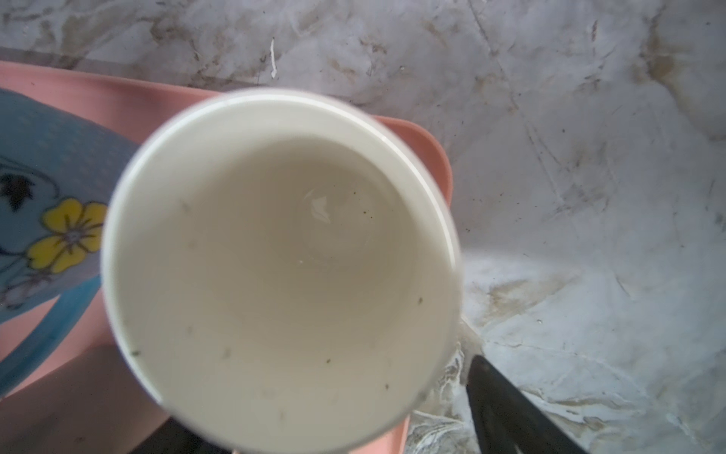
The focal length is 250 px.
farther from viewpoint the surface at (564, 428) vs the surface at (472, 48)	surface at (564, 428)
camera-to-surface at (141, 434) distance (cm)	15.7
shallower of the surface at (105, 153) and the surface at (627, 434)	surface at (105, 153)
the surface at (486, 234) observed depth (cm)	15.9
